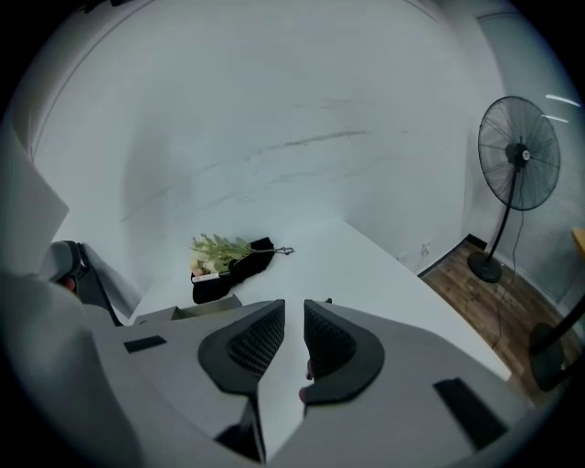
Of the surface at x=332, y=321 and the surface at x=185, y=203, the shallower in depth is the surface at x=332, y=321.
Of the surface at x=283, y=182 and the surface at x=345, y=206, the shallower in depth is the surface at x=283, y=182.
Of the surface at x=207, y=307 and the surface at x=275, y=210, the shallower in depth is the surface at x=207, y=307.
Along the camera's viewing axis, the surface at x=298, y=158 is 41 cm out.
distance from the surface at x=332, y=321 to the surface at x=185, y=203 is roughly 53 cm
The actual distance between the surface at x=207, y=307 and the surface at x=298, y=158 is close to 49 cm.
